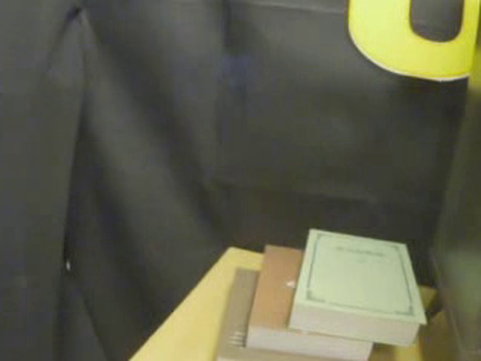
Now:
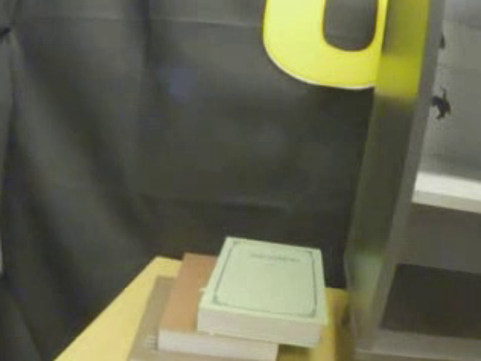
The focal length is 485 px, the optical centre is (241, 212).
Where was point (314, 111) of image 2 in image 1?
[402, 102]
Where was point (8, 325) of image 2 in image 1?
[71, 317]
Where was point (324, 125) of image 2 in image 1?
[413, 117]
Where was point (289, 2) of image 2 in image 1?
out of view
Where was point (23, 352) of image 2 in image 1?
[85, 346]
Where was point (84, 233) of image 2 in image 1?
[156, 223]
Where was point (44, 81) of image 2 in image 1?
[118, 64]
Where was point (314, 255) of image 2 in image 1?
[400, 250]
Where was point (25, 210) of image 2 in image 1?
[93, 198]
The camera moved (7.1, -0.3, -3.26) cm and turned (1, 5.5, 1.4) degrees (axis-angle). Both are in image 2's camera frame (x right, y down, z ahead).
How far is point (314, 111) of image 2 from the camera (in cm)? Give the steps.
Match in image 1: (402, 102)
Lens distortion: too large to triangulate
Depth ≈ 96.1 cm
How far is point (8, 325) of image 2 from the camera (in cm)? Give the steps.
Match in image 1: (71, 317)
Lens distortion: too large to triangulate
Depth ≈ 109.0 cm
